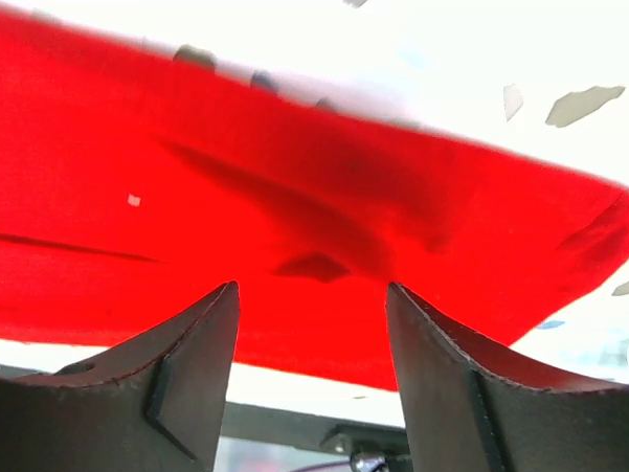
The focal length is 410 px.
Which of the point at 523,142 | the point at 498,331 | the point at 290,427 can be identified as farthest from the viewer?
the point at 290,427

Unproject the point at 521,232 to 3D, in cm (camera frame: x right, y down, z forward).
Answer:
(8.1, -0.1, 16.0)

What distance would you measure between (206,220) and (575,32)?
13.3cm

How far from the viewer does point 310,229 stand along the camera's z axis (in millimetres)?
165

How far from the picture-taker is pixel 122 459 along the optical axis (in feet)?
0.207

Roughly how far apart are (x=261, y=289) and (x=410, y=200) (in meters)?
0.089

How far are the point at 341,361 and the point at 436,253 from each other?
0.414ft

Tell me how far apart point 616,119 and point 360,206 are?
83 mm

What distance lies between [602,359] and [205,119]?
0.877 ft

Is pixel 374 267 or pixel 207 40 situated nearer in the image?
pixel 207 40

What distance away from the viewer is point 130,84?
0.121 metres

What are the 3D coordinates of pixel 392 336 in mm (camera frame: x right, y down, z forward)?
(26, 33, 135)

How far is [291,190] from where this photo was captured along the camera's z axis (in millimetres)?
149

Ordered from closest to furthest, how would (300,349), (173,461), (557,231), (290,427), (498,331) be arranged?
(173,461) < (557,231) < (498,331) < (300,349) < (290,427)

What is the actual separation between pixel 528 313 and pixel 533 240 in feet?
0.194

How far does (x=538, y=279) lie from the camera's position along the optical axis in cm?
18.2

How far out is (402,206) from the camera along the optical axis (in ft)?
0.504

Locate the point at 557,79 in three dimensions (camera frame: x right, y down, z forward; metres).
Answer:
(0.067, -0.043, 0.113)

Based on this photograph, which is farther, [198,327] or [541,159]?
[541,159]

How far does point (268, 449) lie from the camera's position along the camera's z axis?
1.533 ft

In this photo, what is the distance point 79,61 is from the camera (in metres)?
0.116

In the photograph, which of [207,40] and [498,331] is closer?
[207,40]

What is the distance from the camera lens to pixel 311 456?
483 millimetres
